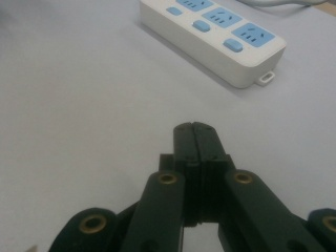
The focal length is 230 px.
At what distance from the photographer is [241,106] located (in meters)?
0.212

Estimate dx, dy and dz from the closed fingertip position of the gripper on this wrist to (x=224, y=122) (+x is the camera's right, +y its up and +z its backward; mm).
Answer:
(39, 10, -87)

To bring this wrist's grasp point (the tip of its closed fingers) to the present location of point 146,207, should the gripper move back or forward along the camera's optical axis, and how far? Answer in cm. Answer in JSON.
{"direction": "back", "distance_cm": 5.3}

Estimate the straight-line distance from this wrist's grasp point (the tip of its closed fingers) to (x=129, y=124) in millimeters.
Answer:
92

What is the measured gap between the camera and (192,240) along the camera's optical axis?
0.467ft

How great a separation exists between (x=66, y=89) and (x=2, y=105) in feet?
0.177

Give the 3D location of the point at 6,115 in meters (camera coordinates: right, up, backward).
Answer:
(-0.136, 0.008, -0.193)

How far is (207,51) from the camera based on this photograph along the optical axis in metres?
0.226

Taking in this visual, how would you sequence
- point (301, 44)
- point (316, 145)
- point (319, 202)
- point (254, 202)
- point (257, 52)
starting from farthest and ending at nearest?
point (301, 44)
point (257, 52)
point (316, 145)
point (319, 202)
point (254, 202)

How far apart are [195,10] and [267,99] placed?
0.418 feet

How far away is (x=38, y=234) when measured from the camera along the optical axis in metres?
0.140

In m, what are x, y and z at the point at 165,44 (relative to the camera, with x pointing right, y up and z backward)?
(-0.003, 0.094, -0.264)

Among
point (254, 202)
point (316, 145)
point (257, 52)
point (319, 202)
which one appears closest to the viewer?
point (254, 202)

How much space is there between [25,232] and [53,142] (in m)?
0.066

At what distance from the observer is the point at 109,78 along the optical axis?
8.93 inches

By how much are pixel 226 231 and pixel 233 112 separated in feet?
0.486

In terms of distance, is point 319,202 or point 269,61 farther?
point 269,61

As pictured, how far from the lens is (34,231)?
0.141 meters

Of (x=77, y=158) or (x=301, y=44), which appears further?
(x=301, y=44)

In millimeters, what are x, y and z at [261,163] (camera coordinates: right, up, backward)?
(72, -29, -176)

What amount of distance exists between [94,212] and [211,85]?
0.188m

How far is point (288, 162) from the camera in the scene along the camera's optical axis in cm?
17.8

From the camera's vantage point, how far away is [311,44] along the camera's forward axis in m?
0.279

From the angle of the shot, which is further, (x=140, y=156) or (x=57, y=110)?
(x=57, y=110)

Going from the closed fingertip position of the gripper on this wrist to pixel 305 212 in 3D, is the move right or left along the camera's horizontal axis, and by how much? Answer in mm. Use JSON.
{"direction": "right", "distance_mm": 85}

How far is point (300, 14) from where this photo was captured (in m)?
0.324

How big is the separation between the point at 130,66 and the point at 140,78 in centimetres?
2.1
